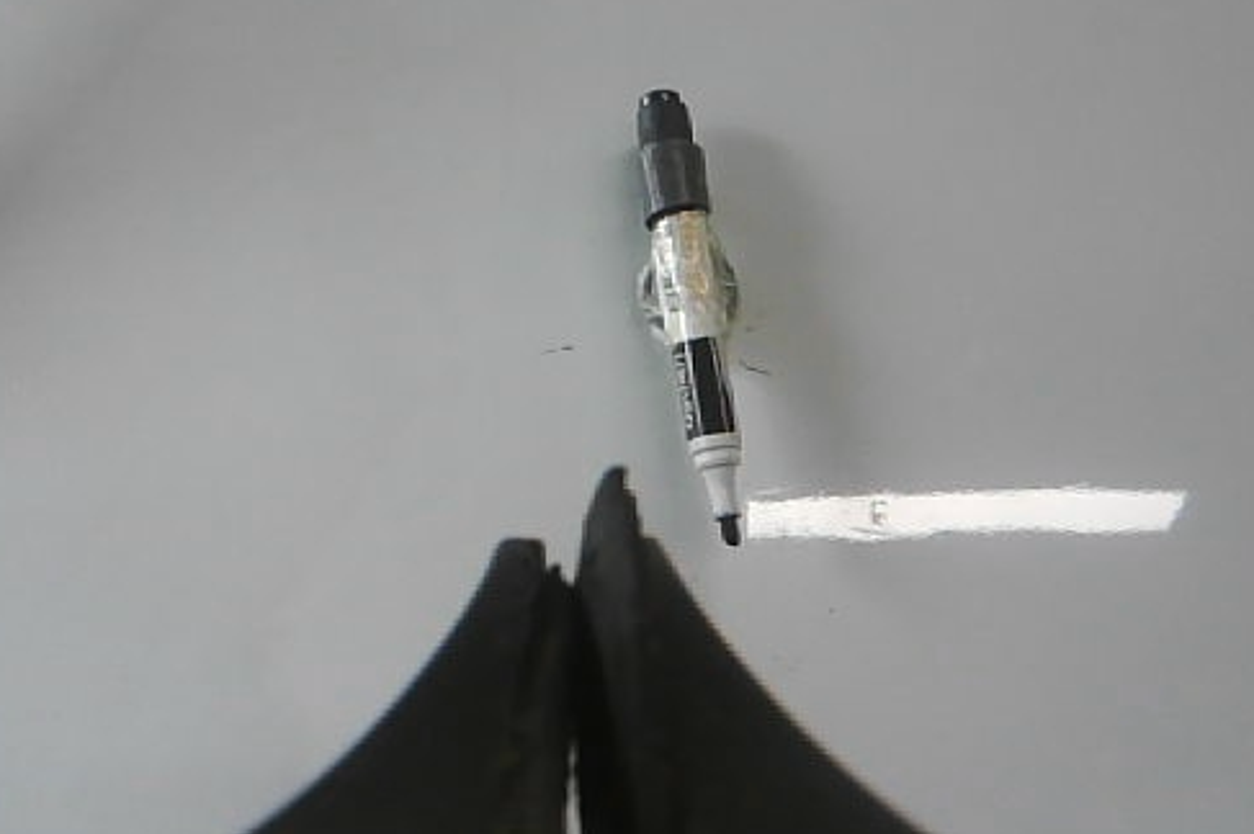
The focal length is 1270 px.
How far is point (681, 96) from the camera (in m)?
0.401
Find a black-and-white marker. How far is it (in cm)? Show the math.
Position in the image: (688, 315)
Edges: (648, 318), (738, 316)
Size in the image = sqrt((738 - 648)**2 + (318 - 316)**2) = 90 px
Real size ~ 2.6 cm
Depth = focal length * real size / size in the image = 1270 * 2.6 / 90 = 36.7 cm
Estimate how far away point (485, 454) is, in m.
0.384
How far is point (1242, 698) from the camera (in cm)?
35.5
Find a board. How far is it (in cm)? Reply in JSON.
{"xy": [173, 166], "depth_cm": 40.7}
